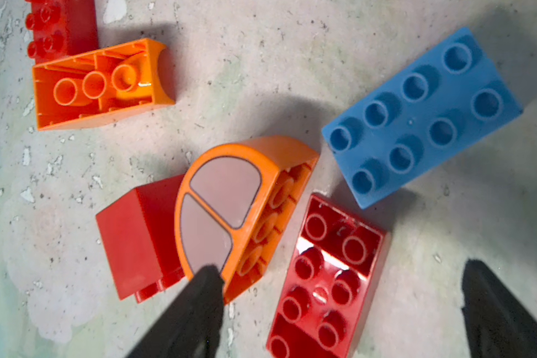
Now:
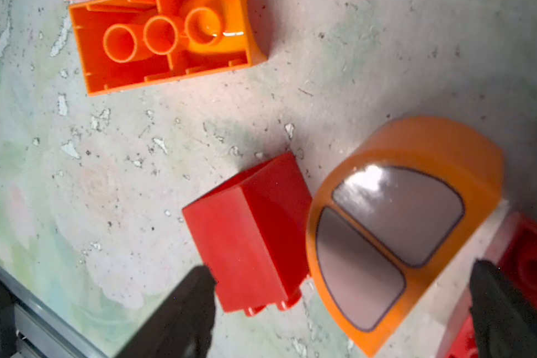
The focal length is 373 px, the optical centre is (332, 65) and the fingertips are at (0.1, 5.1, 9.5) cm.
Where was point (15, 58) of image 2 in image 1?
out of view
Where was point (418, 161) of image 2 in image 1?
[236, 149]
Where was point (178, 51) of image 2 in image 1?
[107, 97]
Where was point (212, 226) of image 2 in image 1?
[114, 227]
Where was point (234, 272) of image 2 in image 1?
[128, 263]
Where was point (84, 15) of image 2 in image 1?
[42, 72]
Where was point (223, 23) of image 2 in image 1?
[138, 75]
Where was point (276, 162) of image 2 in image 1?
[172, 178]
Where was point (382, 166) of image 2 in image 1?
[216, 157]
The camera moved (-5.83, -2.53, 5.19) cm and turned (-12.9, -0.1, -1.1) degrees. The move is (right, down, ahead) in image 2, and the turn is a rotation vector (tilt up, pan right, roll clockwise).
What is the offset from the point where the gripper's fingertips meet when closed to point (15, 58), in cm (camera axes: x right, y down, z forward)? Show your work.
In image 1: out of view, so can't triangulate
Depth by eye ≈ 22.5 cm
Right of the camera = (x − centre x) × depth ÷ focal length = (15 − 332) × 22.5 ÷ 373 = -19.1 cm
Down from the camera = (y − centre y) × depth ÷ focal length = (58 − 65) × 22.5 ÷ 373 = -0.4 cm
From the fingertips = (right, down, depth) − fingertips = (-19.1, -0.4, 22.5) − (0.1, 5.1, 9.5) = (-19.2, -5.5, 13.0) cm
Between the fingers? no
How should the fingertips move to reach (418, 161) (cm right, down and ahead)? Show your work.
In image 1: (236, 149)
Lens distortion: small
Corrected for the turn = (236, 149) rotated by (12.9, 0.1, 1.1) degrees = (238, 62)
Disparity in x = 238 − 418 = -180 px
Pixels from centre = 238 − 332 = -94 px
Depth = (focal length × move right − pixels from centre × move ahead) ÷ disparity = (373 × (-5.83) − (-94) × 5.19) ÷ (-180) = (-2174.59 − (-487.86)) ÷ (-180) = -1686.73 ÷ (-180) = 9.4 cm
Right of the camera ≈ 2.2 cm
Down from the camera ≈ 2.2 cm
From the fingertips = (right, down, depth) − fingertips = (2.2, 2.2, 9.4) − (0.1, 5.1, 9.5) = (2.1, -2.9, -0.1) cm
Between the fingers? no
